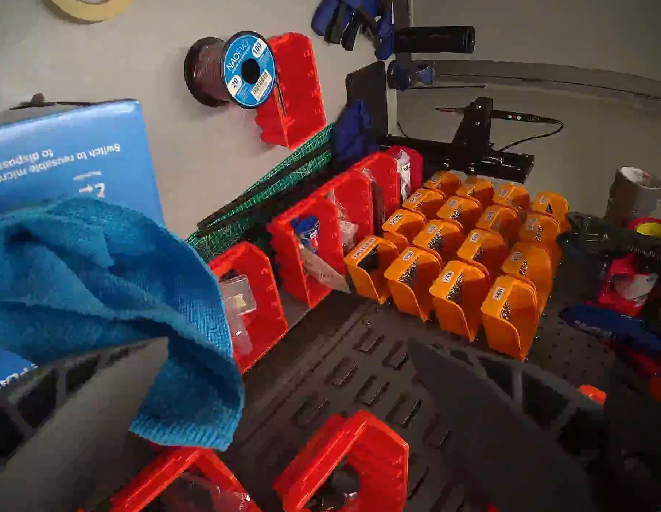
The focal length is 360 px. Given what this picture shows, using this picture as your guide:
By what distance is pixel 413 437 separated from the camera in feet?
1.439

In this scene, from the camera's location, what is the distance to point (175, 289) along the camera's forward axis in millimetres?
179

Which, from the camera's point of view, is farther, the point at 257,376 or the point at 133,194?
the point at 257,376

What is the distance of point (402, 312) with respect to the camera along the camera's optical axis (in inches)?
23.97

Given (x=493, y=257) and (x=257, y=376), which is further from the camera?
(x=493, y=257)

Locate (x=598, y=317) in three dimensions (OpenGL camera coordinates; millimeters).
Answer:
(328, -75, -416)

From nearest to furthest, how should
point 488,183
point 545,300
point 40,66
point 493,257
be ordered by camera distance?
point 40,66
point 545,300
point 493,257
point 488,183

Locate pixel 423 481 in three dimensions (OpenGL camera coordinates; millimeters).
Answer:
(110, -259, -394)

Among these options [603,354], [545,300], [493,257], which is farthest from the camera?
[493,257]

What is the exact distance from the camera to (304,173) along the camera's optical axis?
2.355 ft

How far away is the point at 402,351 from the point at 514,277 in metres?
0.202

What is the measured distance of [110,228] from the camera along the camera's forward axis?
0.152 meters

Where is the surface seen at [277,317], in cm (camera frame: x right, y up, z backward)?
(-7.9, -9.5, -53.8)

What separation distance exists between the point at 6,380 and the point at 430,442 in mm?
438

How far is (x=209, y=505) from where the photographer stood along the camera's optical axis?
0.285 m

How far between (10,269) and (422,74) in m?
0.909

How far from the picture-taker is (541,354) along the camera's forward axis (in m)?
0.515

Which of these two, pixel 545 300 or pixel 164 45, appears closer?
pixel 164 45

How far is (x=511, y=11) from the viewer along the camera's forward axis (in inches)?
70.98

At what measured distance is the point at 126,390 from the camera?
8.2cm

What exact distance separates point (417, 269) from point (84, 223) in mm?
543

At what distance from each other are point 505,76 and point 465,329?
2082 millimetres

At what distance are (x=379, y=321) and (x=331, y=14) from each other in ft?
1.839
